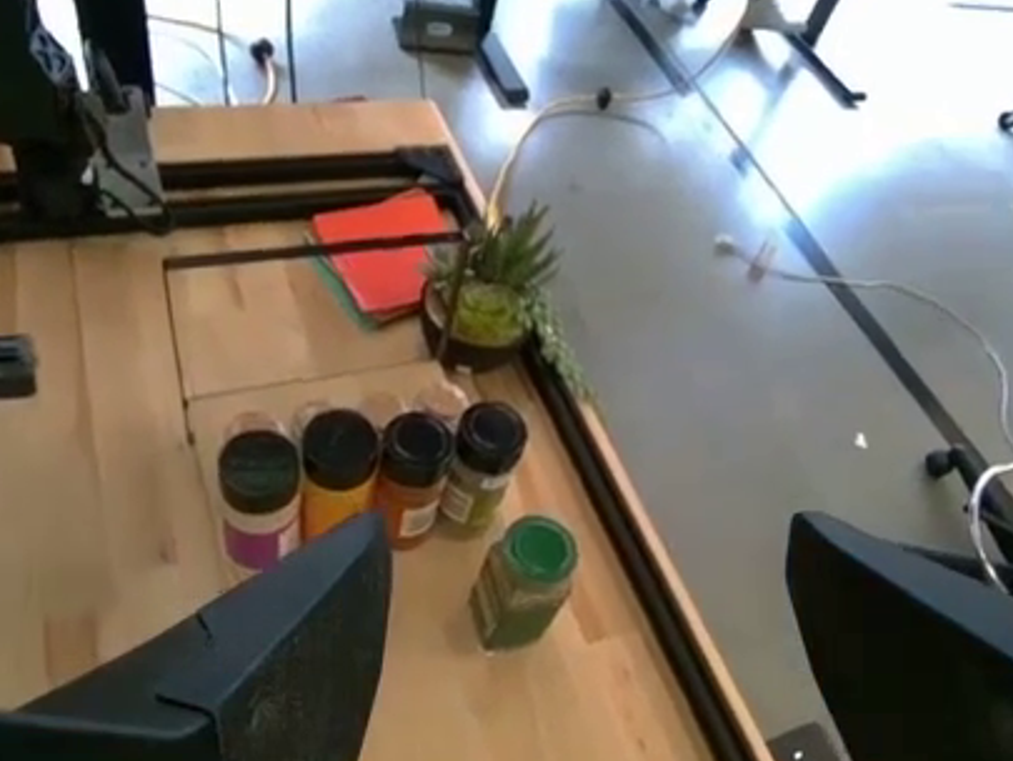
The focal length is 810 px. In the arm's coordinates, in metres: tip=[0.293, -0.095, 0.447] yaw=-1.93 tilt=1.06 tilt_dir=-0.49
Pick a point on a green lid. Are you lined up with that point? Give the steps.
Green lid: pixel (539, 541)
Spot straight below the gripper: below the image
Offset right in the image ≈ 0.074 m
Offset up in the image ≈ 0.178 m
Image right, in the arm's axes = (cos(yaw), sin(yaw)) = (cos(-1.93), sin(-1.93)) = (-0.352, -0.936)
Image up, in the arm's axes = (-sin(yaw), cos(yaw)) = (0.936, -0.352)
Move = offset right × image right + offset up × image up = 0.074 × (-0.352, -0.936) + 0.178 × (0.936, -0.352) = (0.141, -0.132) m
Goal = tip + move = (0.293, -0.095) + (0.141, -0.132) = (0.434, -0.227) m
Distance to move = √(0.141² + (-0.132)²) = 0.193 m
Lined up (within 0.02 m)? 0.193 ≥ 0.02, so no
